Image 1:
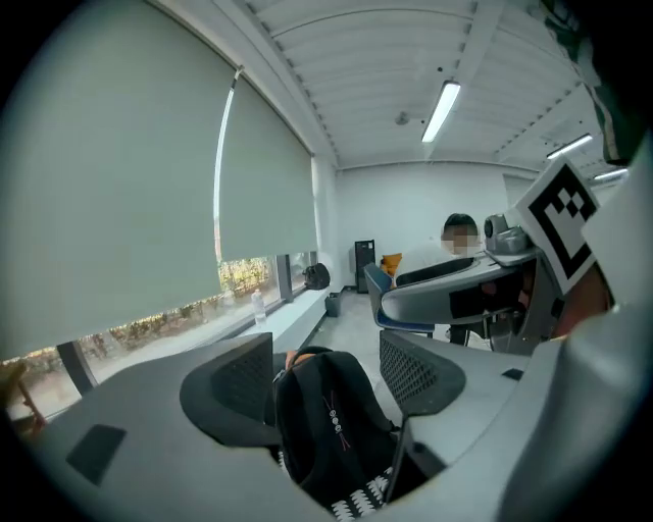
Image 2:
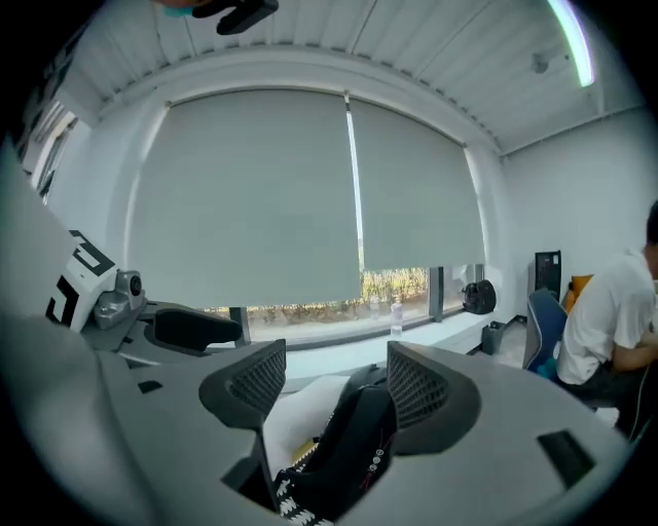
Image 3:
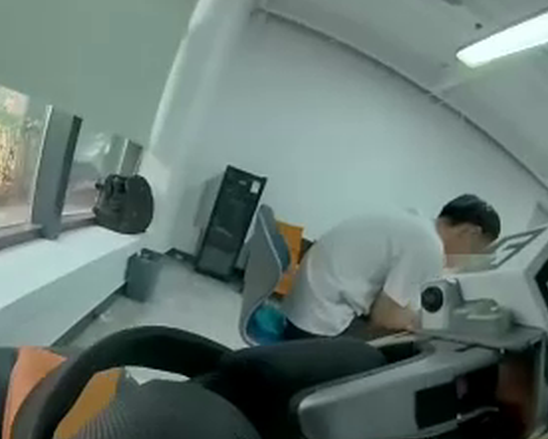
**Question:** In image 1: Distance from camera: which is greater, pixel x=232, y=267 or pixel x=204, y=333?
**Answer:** Pixel x=232, y=267

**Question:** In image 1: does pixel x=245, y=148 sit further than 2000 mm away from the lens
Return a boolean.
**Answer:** False

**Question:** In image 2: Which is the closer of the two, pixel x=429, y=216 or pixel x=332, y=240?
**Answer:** Pixel x=332, y=240

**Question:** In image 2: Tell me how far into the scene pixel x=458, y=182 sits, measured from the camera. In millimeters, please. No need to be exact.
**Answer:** 1477 mm

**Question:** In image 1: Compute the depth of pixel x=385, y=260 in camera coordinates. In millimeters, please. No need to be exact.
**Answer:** 3366 mm

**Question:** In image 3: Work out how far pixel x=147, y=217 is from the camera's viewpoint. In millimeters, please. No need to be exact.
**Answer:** 2056 mm

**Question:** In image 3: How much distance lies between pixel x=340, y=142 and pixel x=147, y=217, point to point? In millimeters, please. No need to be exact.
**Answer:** 2458 mm

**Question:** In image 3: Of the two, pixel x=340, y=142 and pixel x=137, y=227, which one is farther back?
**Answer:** Pixel x=340, y=142

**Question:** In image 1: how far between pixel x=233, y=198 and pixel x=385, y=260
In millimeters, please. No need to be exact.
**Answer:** 3158 mm

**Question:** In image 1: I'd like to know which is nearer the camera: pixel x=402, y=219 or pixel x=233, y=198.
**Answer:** Pixel x=233, y=198

